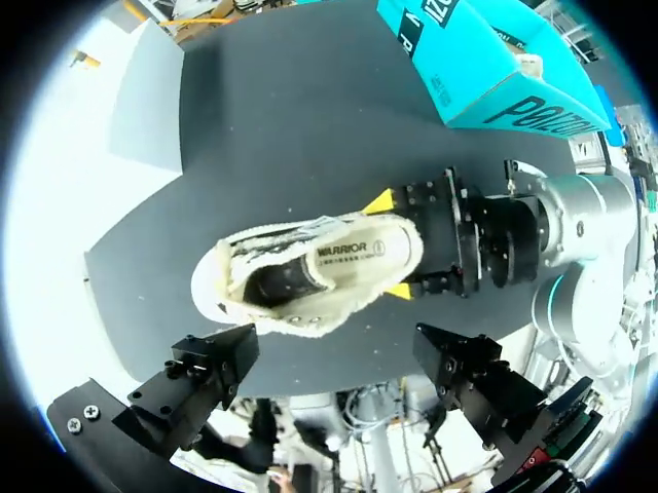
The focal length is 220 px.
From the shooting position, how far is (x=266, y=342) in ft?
0.872

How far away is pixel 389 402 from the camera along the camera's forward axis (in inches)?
31.81

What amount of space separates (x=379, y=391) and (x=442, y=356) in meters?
1.030

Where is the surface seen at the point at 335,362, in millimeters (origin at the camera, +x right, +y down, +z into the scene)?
(1, 150, 271)

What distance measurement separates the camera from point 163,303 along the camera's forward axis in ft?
0.848

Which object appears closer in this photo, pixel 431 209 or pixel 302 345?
pixel 431 209

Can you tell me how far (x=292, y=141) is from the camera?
0.230 meters

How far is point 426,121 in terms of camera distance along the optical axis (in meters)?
0.226

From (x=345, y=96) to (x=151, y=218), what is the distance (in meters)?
0.325

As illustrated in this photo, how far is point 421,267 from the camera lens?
25.4 cm

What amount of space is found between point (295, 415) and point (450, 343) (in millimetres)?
1033

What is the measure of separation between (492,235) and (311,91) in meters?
0.260

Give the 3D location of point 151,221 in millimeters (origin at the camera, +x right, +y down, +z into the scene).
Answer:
(-276, -47, 239)

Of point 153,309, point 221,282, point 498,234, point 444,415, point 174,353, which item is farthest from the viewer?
point 444,415

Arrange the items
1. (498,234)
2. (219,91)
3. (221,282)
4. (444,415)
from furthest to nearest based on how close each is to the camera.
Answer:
(444,415), (219,91), (221,282), (498,234)

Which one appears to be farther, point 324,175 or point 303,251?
point 324,175

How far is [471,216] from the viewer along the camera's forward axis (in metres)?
0.178

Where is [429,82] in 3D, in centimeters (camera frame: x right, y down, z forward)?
(12.8, -22.9, 20.6)

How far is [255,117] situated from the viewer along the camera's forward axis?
22.4cm

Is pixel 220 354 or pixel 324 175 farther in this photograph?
pixel 324 175

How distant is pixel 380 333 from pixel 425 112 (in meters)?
0.298

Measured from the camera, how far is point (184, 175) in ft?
0.758

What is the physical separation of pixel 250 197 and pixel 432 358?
24.1 centimetres
